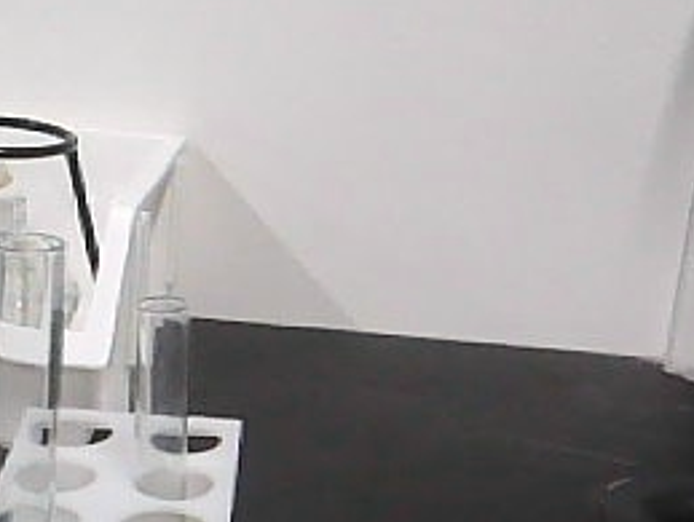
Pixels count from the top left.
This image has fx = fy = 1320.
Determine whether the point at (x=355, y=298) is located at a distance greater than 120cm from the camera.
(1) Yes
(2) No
(2) No
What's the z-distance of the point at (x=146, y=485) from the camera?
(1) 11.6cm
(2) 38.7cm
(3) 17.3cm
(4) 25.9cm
(2) 38.7cm
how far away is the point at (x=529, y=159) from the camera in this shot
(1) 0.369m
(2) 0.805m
(2) 0.805m
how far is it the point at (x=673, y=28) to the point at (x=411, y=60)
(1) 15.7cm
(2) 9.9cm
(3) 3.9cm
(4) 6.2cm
(1) 15.7cm
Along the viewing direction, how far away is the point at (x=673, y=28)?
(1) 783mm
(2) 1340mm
(1) 783mm
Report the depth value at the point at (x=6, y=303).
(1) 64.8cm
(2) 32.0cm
(2) 32.0cm
